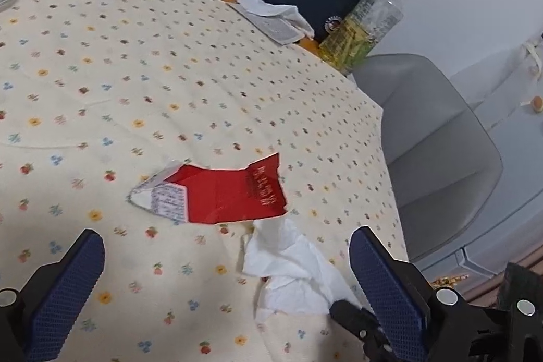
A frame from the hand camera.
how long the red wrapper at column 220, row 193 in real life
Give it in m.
Approx. 0.101 m.
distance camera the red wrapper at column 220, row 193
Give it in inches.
Approx. 9.2 in.
